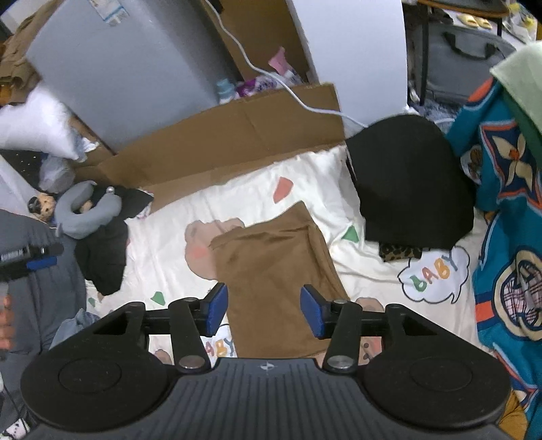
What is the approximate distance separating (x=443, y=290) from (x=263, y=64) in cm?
89.1

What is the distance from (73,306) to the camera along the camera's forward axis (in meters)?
0.68

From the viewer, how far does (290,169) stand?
0.69m

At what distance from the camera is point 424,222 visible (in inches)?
17.79

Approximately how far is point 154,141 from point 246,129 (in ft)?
1.02

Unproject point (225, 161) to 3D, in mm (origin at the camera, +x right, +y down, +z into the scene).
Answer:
(-150, -225, 807)

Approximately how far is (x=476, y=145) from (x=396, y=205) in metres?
0.25

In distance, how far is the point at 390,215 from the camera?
475 mm

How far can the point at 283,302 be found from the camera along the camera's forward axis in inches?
21.27

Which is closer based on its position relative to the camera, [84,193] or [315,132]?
[315,132]

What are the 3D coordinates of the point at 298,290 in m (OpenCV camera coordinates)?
(0.059, 0.132, 0.540)

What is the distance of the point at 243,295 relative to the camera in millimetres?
575

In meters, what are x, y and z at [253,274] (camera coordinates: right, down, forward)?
(-0.040, 0.105, 0.590)

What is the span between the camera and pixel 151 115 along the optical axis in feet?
2.22

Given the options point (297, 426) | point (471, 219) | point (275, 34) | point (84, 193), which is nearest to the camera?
point (297, 426)

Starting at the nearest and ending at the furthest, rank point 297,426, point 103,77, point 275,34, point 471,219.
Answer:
point 297,426
point 471,219
point 103,77
point 275,34

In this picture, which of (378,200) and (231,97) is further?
(231,97)

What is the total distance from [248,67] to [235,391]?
3.163 feet

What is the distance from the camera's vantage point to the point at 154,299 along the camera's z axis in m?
0.67

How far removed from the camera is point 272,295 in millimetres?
554

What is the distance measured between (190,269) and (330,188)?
1.415 feet

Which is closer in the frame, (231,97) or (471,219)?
(471,219)

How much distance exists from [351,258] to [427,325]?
1.572 ft
